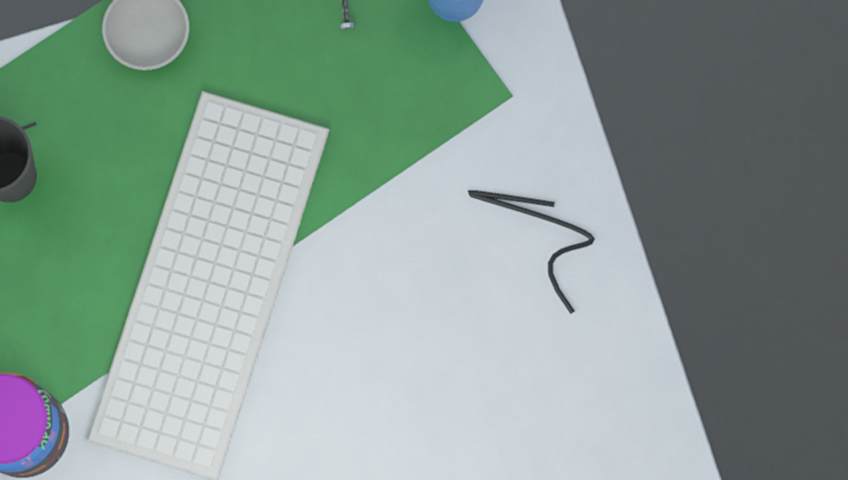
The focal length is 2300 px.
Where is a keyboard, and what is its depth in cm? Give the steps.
Pixel: (208, 286)
Edges: (152, 460), (264, 110)
Size in the image = √((264 − 152)² + (460 − 110)²) = 367 px
Real size ≈ 35.7 cm
Depth = focal length × real size / size in the image = 2300 × 35.7 / 367 = 223.7 cm
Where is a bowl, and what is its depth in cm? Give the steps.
Pixel: (145, 32)
Edges: (103, 35), (187, 35)
Size in the image = 187 − 103 = 84 px
Real size ≈ 8.2 cm
Depth = focal length × real size / size in the image = 2300 × 8.2 / 84 = 224.5 cm
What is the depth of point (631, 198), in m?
3.12
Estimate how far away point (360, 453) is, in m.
2.21
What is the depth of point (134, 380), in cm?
220.2
